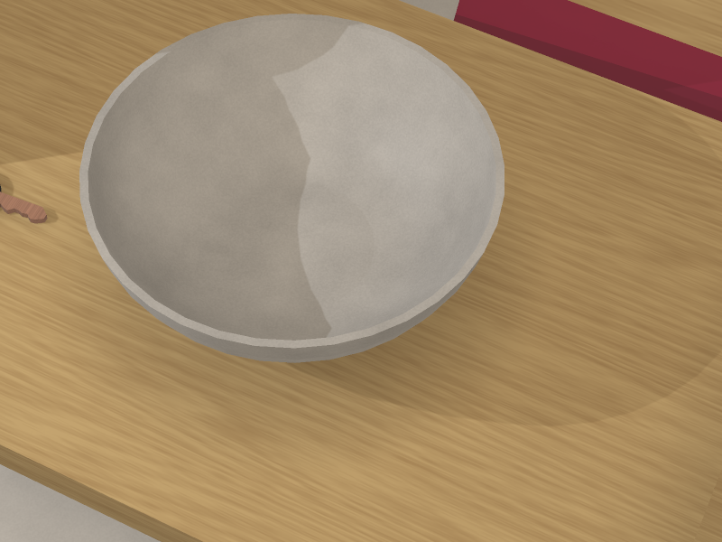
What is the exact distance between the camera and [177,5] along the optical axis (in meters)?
0.72

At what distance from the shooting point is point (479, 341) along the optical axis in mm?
626

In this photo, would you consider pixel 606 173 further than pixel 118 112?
Yes

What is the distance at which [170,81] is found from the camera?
25.39 inches

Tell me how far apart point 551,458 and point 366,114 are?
15.4 cm

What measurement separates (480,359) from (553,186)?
85 millimetres

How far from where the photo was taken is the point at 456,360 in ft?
2.04

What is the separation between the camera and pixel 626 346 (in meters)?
0.63

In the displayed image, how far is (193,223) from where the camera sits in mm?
648

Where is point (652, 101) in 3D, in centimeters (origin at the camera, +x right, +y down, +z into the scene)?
(11.7, -6.8, 69.3)

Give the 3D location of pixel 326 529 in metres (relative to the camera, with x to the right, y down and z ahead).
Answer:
(-0.012, 0.087, 0.581)

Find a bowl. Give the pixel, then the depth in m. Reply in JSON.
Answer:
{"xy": [291, 186], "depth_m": 0.660}

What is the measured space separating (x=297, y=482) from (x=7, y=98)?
0.683 feet

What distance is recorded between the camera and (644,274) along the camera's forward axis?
64.4 cm

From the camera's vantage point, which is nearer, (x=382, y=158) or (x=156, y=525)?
(x=156, y=525)

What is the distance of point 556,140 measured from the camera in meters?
0.68

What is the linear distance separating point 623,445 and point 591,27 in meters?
0.21
